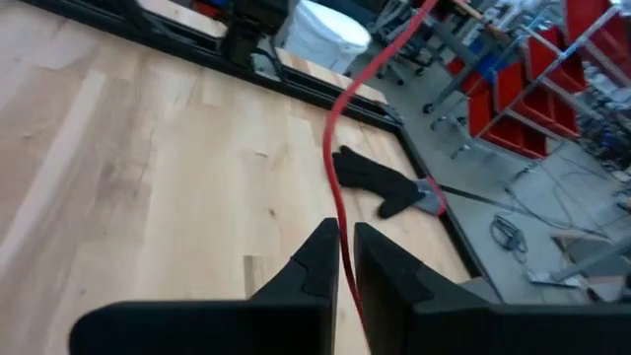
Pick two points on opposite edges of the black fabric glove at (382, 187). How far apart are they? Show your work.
Actual size: about 13.7 cm
Edges: (339, 152), (406, 207)
Size in pixels = sqrt((406 - 339)^2 + (207 - 152)^2) = 87 px
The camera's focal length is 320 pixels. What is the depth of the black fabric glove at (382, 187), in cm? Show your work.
Depth = focal length * actual size / size in pixels = 320 * 13.7 / 87 = 50.4 cm
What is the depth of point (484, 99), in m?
2.87
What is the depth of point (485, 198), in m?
2.69
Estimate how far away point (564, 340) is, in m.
0.04
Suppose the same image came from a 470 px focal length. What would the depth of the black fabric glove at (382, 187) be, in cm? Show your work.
Depth = focal length * actual size / size in pixels = 470 * 13.7 / 87 = 74.0 cm
